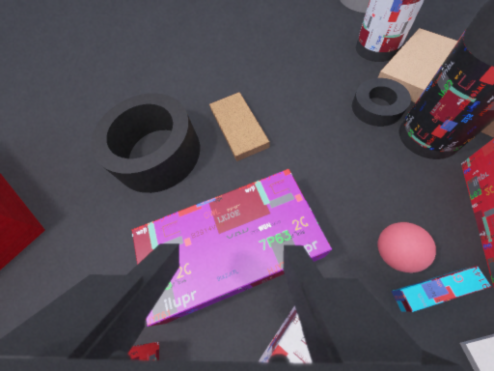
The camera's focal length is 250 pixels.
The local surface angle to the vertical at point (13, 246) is 0°.
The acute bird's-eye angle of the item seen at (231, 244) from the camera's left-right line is 21°.
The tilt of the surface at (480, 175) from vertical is 0°.
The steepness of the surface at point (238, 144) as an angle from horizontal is 0°.
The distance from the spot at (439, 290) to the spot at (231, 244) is 175 millimeters.
